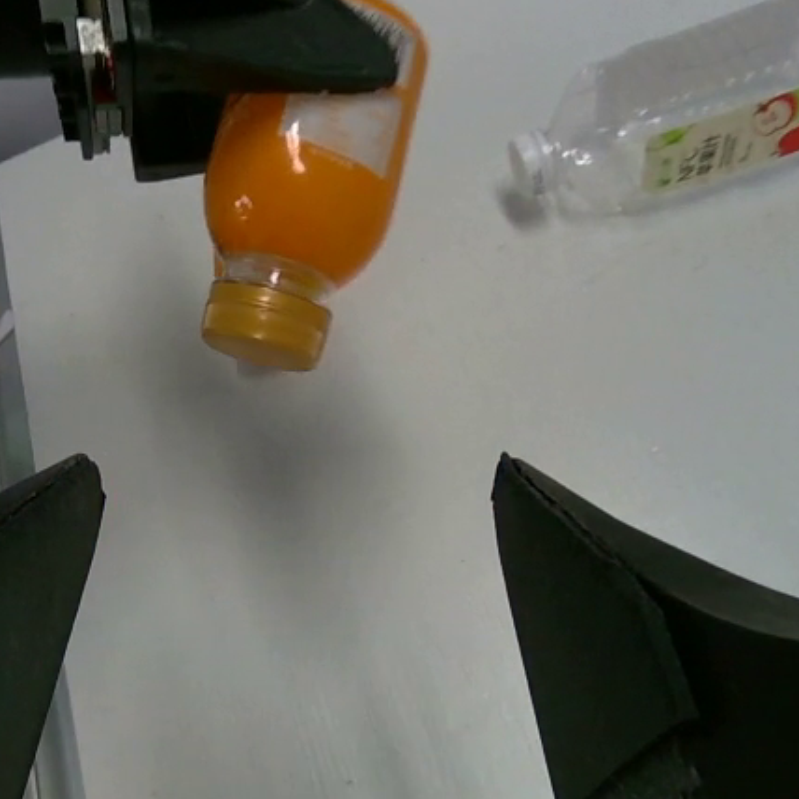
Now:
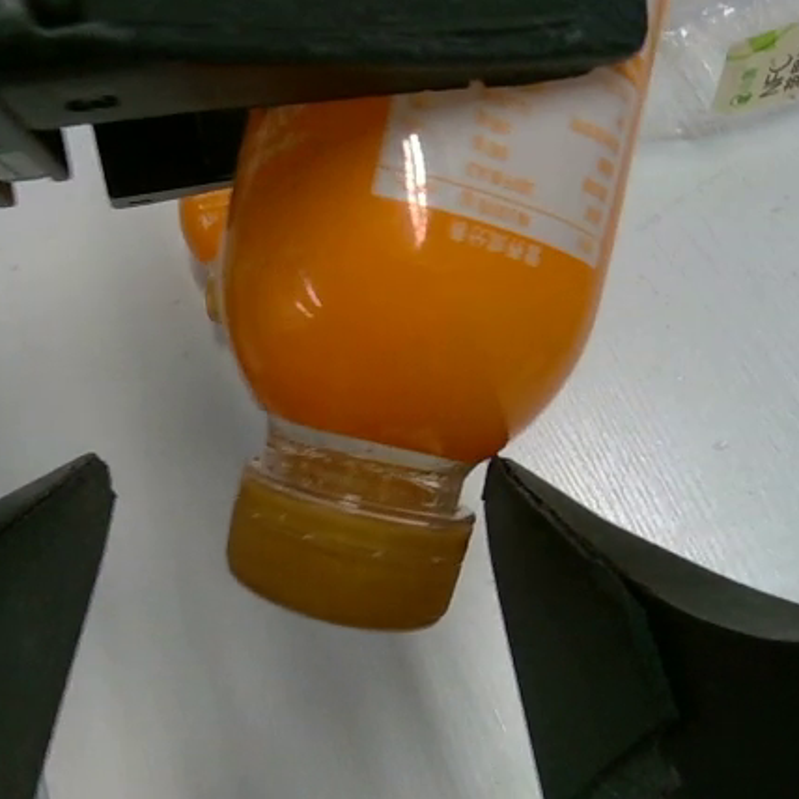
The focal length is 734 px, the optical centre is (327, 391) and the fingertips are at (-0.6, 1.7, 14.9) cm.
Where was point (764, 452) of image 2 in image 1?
[689, 454]
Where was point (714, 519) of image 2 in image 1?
[647, 508]
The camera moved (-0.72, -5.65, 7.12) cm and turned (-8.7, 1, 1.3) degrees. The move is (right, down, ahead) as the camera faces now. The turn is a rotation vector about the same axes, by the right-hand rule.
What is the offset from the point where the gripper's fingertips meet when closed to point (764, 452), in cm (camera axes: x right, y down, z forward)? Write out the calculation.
Same point in image 1: (689, 454)
Lens distortion: small
Corrected for the turn = (689, 454) rotated by (8.7, -1, -1.3) degrees = (673, 334)
Shift in y = 334 - 452 = -118 px
Pixels from centre = 334 - 391 = -57 px
Depth = (focal length * move down - pixels from centre * move ahead) / shift = (734 * (-5.65) - (-57) * 7.12) / (-118) = (-4147.1 - (-405.84)) / (-118) = -3741.26 / (-118) = 31.7 cm
Right of the camera ~ 19.1 cm
Down from the camera ~ 2.7 cm
Offset = (right, down, depth) - fingertips = (19.1, 2.7, 31.7) - (-0.6, 1.7, 14.9) = (19.7, 1.0, 16.8) cm
Between the fingers? no
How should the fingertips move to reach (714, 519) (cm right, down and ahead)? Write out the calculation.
Same point in image 1: (647, 508)
Lens distortion: small
Corrected for the turn = (647, 508) rotated by (8.7, -1, -1.3) degrees = (629, 388)
Shift in y = 388 - 519 = -131 px
Pixels from centre = 388 - 391 = -3 px
Depth = (focal length * move down - pixels from centre * move ahead) / shift = (734 * (-5.65) - (-3) * 7.12) / (-131) = (-4147.1 - (-21.36)) / (-131) = -4125.74 / (-131) = 31.5 cm
Right of the camera ~ 16.8 cm
Down from the camera ~ 5.6 cm
Offset = (right, down, depth) - fingertips = (16.8, 5.6, 31.5) - (-0.6, 1.7, 14.9) = (17.4, 3.9, 16.6) cm
Between the fingers? no
